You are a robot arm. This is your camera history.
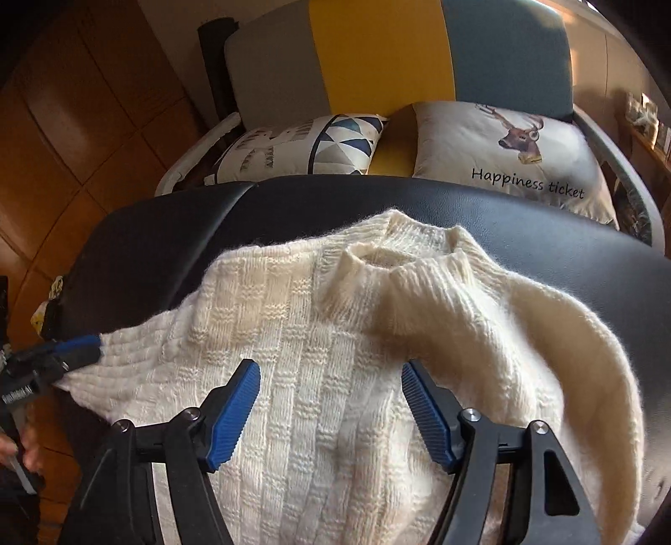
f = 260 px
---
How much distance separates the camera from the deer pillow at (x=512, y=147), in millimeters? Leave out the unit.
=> 368
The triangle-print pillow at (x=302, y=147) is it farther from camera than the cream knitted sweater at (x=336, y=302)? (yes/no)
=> yes
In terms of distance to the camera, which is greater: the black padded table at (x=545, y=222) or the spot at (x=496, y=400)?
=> black padded table at (x=545, y=222)
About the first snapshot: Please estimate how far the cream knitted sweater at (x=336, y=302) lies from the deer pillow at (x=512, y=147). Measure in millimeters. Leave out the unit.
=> 518
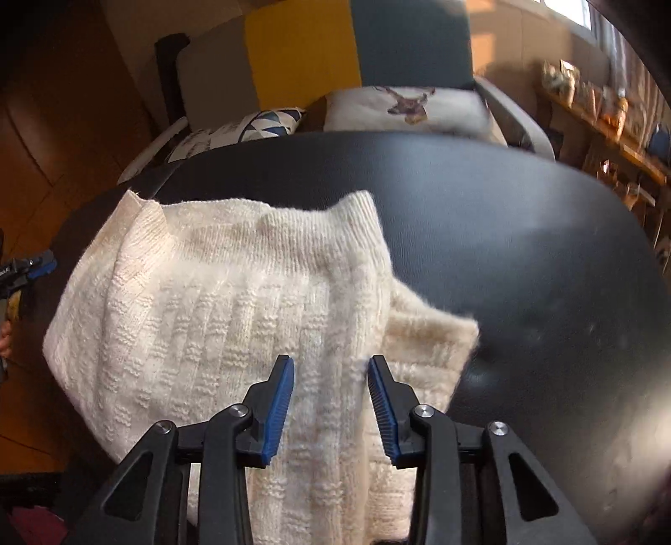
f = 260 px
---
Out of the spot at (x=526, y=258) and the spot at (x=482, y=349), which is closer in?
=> spot at (x=482, y=349)
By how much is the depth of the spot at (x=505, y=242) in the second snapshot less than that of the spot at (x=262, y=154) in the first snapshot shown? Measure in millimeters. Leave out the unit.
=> 384
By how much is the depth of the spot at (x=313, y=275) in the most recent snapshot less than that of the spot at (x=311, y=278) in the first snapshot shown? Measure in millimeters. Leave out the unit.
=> 33
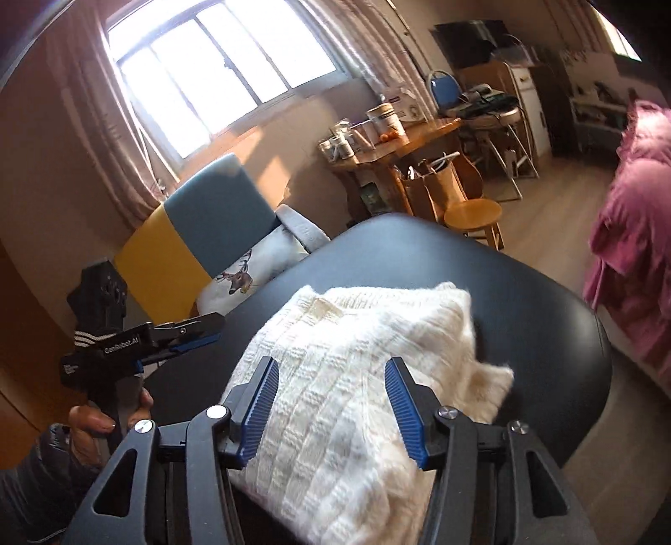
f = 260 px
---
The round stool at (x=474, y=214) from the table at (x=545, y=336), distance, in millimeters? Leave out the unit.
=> 845
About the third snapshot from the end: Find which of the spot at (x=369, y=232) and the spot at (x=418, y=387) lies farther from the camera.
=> spot at (x=369, y=232)
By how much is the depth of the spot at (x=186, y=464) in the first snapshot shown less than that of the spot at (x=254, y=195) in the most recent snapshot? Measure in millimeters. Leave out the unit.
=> 902
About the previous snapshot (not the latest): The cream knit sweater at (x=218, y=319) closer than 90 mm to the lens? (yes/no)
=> no
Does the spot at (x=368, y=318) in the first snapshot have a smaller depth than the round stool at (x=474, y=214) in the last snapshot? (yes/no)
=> yes
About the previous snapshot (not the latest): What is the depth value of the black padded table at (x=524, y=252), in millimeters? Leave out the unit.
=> 191
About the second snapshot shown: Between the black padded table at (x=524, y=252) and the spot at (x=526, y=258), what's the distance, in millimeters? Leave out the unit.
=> 8
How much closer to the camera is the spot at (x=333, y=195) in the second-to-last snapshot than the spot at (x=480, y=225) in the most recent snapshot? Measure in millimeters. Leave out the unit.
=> 532
